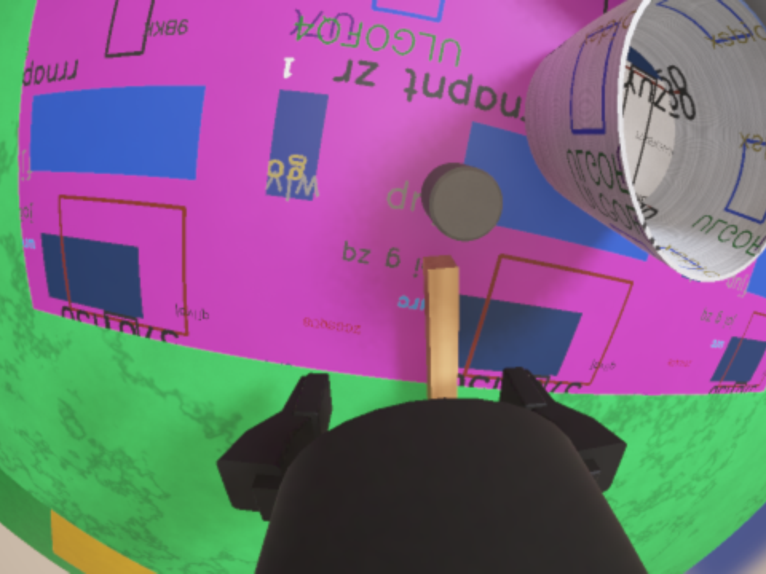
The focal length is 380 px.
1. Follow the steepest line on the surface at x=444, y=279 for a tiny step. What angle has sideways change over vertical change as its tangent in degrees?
90
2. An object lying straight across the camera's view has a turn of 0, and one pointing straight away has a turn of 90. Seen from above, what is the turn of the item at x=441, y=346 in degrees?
85
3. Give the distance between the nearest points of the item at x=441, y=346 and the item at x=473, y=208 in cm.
1.2
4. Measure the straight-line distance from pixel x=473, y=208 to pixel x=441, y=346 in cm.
5.9
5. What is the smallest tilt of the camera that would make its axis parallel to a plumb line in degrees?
22
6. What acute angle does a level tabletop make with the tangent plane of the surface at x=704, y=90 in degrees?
84
